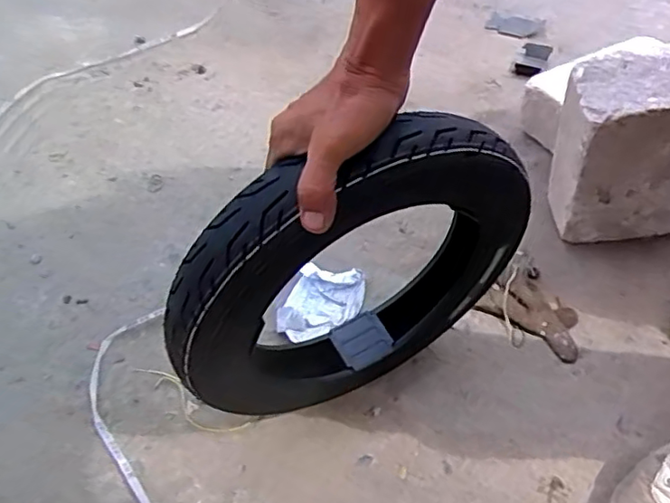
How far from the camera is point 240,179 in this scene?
0.94m

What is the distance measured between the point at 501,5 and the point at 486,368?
77.0cm

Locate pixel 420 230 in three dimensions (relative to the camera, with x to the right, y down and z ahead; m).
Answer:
(0.118, -0.029, 0.834)

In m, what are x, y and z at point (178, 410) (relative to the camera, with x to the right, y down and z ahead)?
(-0.175, 0.178, 0.678)

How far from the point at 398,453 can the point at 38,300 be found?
0.49 meters

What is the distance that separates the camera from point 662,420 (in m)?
0.64

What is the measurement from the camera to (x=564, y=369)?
0.69 meters

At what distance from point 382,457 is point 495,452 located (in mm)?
117

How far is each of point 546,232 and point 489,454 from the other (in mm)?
322

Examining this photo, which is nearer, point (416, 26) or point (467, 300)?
point (416, 26)

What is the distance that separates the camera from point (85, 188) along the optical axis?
0.90 meters

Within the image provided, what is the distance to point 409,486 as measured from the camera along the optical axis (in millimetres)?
619

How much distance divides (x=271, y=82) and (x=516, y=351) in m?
0.70

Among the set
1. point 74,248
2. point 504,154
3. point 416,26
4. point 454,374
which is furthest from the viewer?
point 74,248

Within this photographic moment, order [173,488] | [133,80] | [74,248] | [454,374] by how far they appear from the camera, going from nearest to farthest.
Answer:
[173,488] < [454,374] < [74,248] < [133,80]

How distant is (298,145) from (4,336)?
526mm

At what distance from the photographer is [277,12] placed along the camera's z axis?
1.29 metres

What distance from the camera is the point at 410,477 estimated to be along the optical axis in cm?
62.4

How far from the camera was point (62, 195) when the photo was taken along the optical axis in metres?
0.88

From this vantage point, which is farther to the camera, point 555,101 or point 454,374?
point 555,101

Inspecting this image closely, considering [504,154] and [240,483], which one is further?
[240,483]

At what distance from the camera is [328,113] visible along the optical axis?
39.3 cm

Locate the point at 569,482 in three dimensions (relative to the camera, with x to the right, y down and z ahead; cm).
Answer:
(23.4, 23.1, 60.4)
